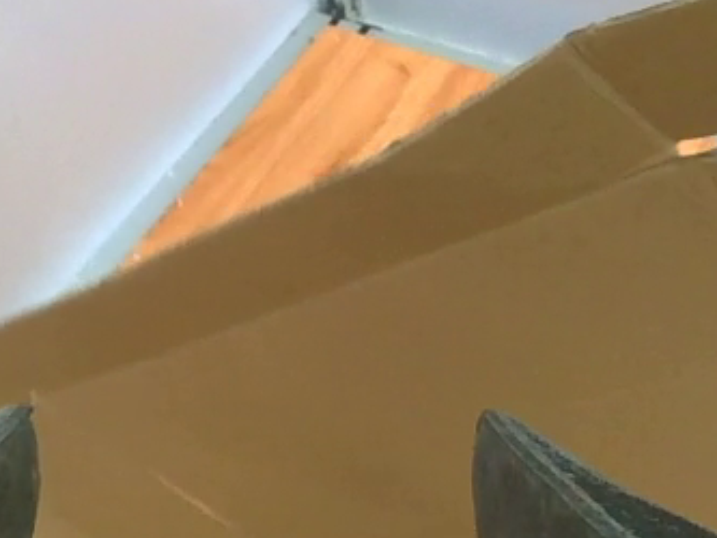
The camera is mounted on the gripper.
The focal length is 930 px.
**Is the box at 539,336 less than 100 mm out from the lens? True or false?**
False.

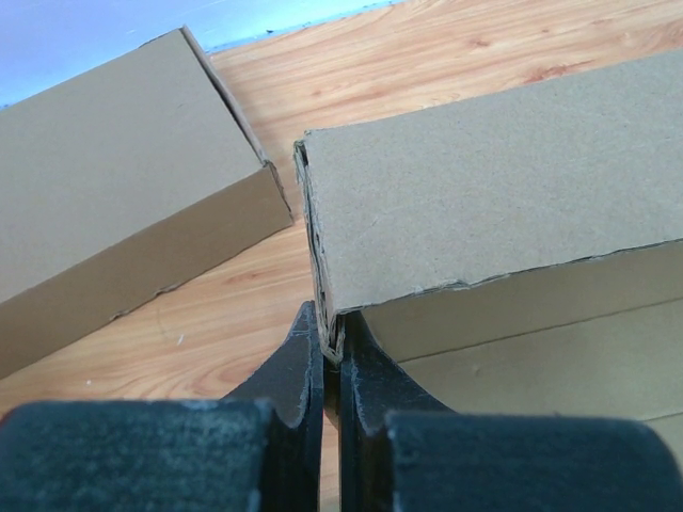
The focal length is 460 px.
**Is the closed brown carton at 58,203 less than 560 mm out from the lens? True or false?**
True.

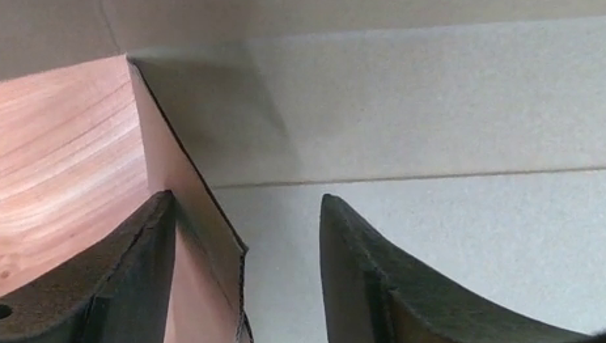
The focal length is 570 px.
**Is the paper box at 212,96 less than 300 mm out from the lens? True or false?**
True.

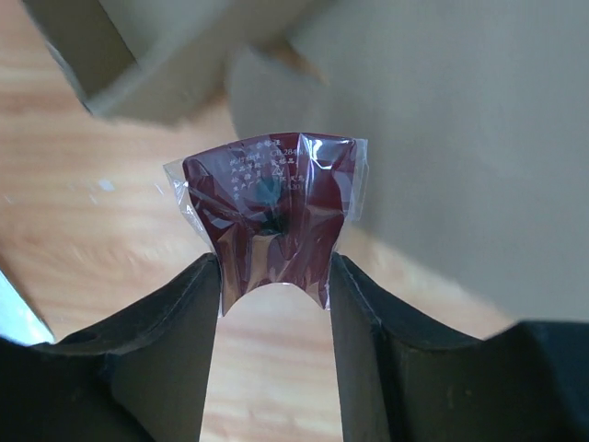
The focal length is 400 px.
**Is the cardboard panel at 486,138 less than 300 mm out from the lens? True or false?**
True.

